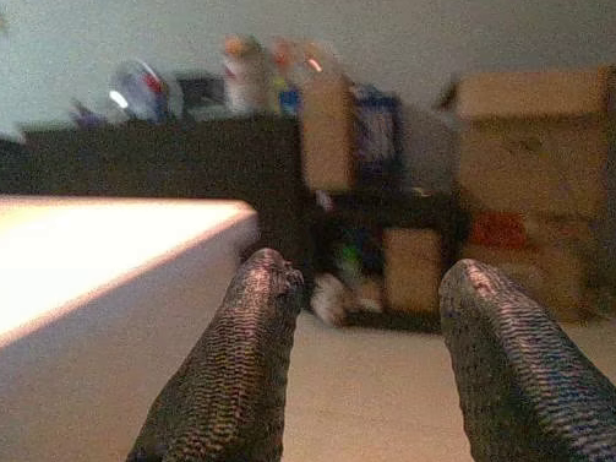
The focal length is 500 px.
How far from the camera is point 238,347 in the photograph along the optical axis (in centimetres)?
6.7

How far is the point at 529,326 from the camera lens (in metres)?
0.069

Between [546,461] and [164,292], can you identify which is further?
[164,292]

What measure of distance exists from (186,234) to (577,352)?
465 mm

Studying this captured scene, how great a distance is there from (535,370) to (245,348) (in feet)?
0.126

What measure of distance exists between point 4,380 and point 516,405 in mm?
319

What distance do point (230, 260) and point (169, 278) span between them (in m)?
0.116

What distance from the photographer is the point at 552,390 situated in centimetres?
5.9

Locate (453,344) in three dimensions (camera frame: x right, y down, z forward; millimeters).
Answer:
(27, 21, 90)

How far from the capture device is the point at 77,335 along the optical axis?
351 millimetres

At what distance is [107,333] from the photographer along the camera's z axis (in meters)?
0.380

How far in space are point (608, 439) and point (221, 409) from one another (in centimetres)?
4.5

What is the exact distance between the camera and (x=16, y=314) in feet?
1.059

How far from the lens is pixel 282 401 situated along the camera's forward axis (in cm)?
7.3

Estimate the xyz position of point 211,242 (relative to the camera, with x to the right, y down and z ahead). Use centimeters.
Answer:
(-10.1, 1.2, 51.7)

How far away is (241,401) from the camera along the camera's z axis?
61 mm

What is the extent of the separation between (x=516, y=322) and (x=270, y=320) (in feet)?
0.119

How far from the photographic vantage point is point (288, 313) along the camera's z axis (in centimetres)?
8.4

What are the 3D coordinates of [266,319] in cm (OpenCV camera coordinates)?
(-0.6, 1.3, 7.5)
